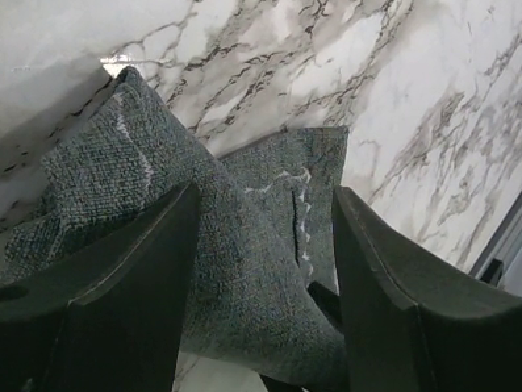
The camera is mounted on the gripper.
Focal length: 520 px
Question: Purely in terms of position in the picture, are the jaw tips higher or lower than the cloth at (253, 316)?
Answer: higher

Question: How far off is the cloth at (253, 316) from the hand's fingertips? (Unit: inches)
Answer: 1.9 inches

